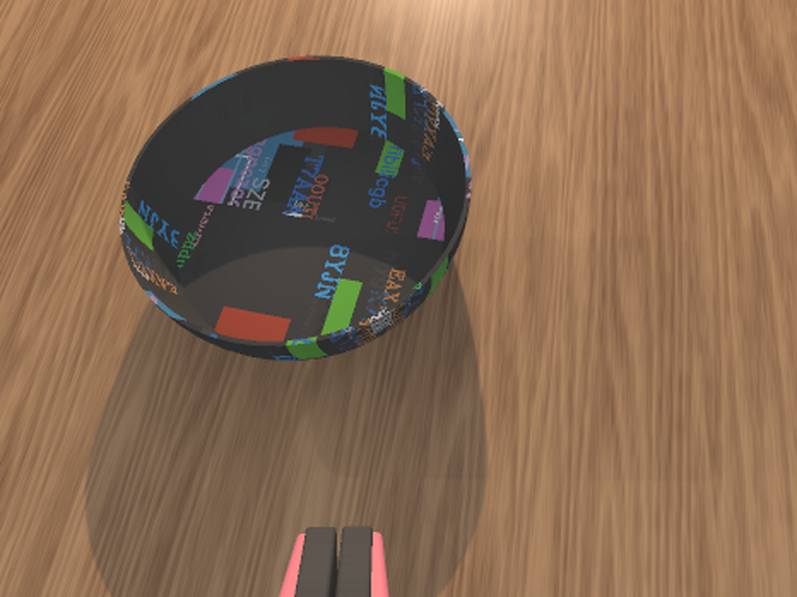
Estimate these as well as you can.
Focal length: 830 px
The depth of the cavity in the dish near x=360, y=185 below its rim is 1.1 inches.
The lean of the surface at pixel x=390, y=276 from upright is 90 degrees.
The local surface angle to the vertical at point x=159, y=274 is 20 degrees.
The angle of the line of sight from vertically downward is 29 degrees.
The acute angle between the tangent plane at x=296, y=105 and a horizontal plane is 68 degrees.
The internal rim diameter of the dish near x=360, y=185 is 4.4 inches.
